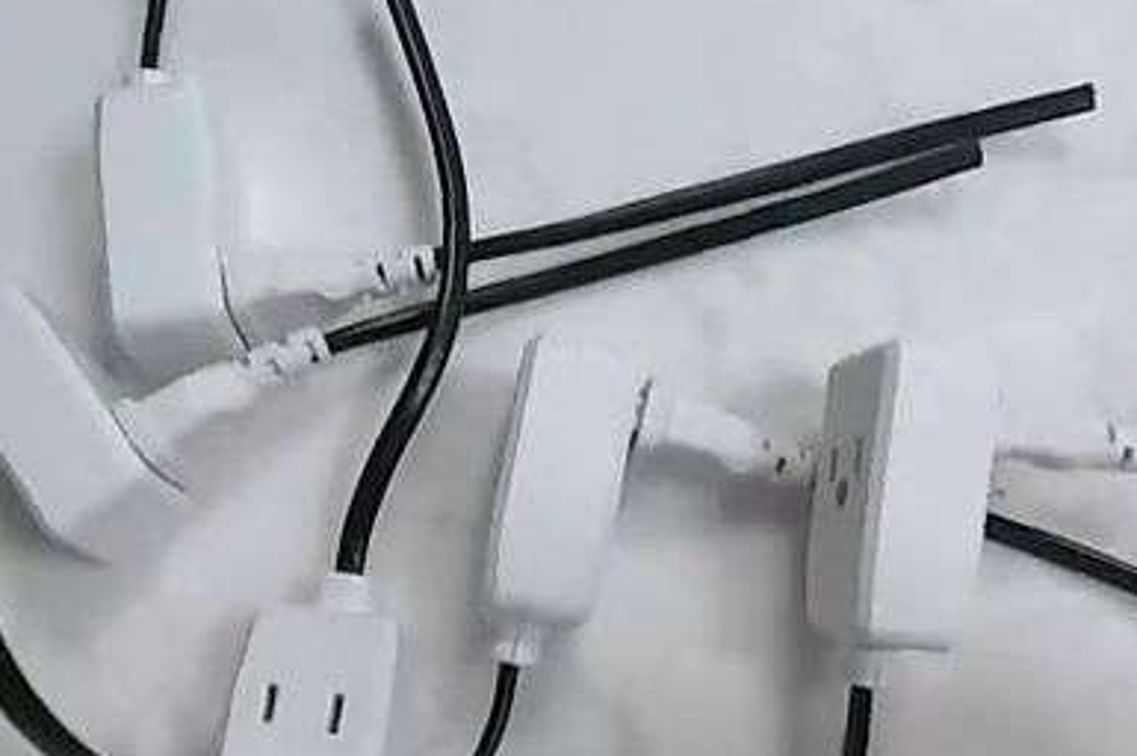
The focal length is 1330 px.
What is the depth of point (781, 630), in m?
0.246
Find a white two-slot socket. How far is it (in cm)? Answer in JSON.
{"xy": [302, 724], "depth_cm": 22.9}
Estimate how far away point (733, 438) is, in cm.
24.1
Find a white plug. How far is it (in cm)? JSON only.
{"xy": [562, 473], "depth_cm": 22.5}
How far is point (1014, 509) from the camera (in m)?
0.246
